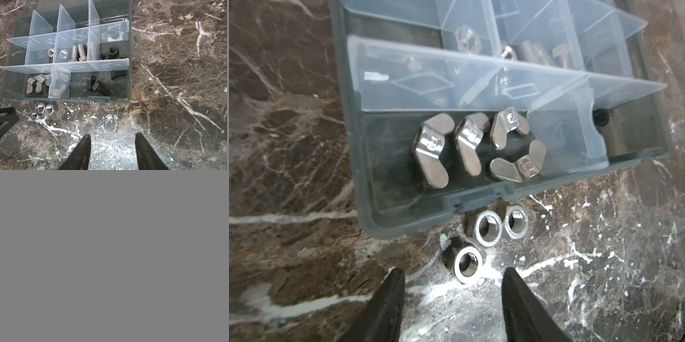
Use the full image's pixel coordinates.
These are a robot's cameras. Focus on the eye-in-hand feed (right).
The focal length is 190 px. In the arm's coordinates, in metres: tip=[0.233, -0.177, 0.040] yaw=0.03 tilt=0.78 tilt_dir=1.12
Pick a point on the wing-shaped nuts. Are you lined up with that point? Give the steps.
Wing-shaped nuts: at (432, 141)
Going straight down, the gripper lands at: (428, 264)
Gap right in the picture: about -0.005 m, ignoring height (the point only appears right of the landing spot because of the viewpoint)
Gap up in the picture: about 0.070 m
Picture right, in the arm's axes = (cos(yaw), sin(yaw)) = (cos(0.03), sin(0.03)) = (1.000, 0.030)
Picture up, in the arm's axes = (-sin(yaw), cos(yaw)) = (-0.030, 1.000)
Move = gap right * picture right + gap up * picture up = -0.005 * (1.000, 0.030) + 0.070 * (-0.030, 1.000) = (-0.007, 0.070) m
Target = tip + move = (0.233, -0.177) + (-0.007, 0.070) = (0.226, -0.107) m
Distance to move = sqrt((-0.007)^2 + 0.070^2) = 0.070 m
Lined up (within 0.02 m)? 0.070 >= 0.02, so no
